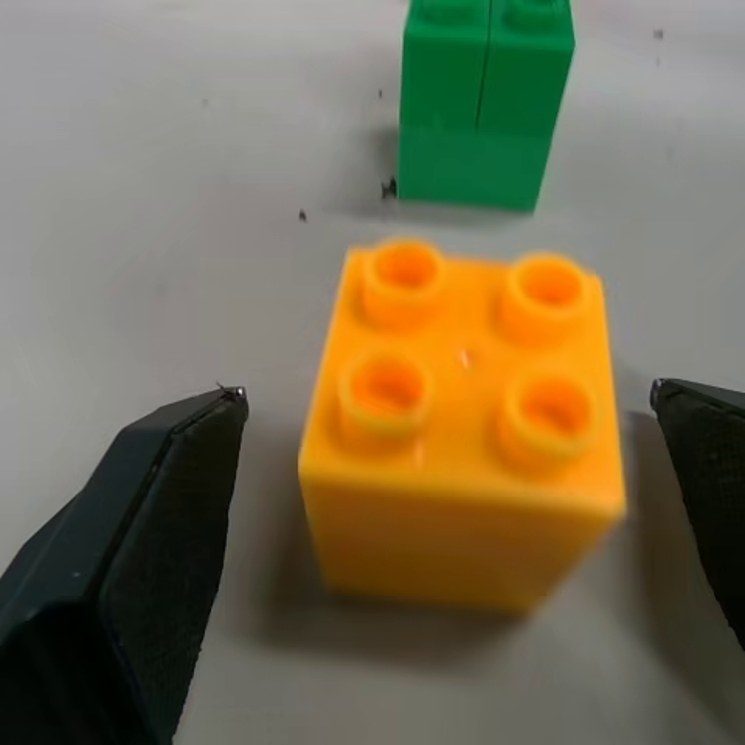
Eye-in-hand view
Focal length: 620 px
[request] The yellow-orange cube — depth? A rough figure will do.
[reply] 6cm.
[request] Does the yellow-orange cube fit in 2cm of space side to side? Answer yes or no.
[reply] No.
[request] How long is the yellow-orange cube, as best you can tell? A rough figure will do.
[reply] 5cm.
